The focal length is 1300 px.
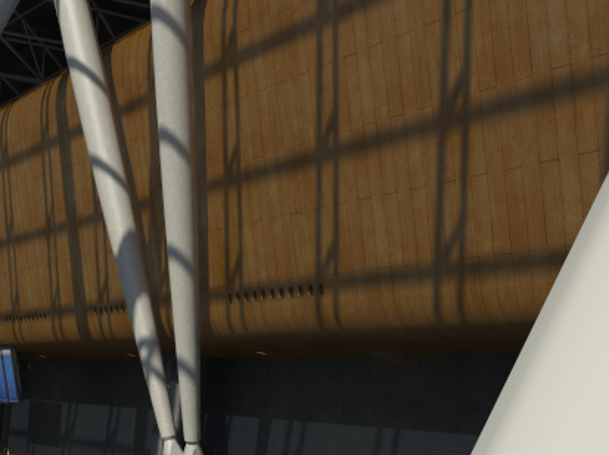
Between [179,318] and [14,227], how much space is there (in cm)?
944

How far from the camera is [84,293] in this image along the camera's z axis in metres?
24.9

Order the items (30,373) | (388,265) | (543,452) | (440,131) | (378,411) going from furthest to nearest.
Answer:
(30,373) → (378,411) → (388,265) → (440,131) → (543,452)

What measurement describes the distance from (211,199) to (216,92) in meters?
1.58

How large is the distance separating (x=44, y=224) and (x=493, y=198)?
1441cm

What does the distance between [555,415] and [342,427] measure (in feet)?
64.0

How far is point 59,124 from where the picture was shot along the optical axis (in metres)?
25.1

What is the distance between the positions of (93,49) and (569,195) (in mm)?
11522

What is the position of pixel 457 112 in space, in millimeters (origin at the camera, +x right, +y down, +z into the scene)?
(1652, -1211, 14410)

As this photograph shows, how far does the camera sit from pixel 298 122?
17387 millimetres

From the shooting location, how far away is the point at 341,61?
1637 cm

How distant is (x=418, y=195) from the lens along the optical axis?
49.7ft

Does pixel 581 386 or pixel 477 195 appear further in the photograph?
pixel 477 195

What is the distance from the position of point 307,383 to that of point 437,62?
7.67 metres

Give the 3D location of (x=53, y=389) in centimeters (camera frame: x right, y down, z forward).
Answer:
(-615, 395, 3167)

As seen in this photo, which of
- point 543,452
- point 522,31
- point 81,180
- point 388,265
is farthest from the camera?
point 81,180

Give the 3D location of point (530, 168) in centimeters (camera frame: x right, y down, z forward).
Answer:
(228, -58, 1342)

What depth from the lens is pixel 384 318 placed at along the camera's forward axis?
52.6 feet

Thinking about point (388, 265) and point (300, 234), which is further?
point (300, 234)

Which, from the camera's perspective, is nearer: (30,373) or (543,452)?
(543,452)

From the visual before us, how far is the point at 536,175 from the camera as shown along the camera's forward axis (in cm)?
1335

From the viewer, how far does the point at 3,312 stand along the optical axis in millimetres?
29506

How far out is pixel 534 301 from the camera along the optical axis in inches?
531
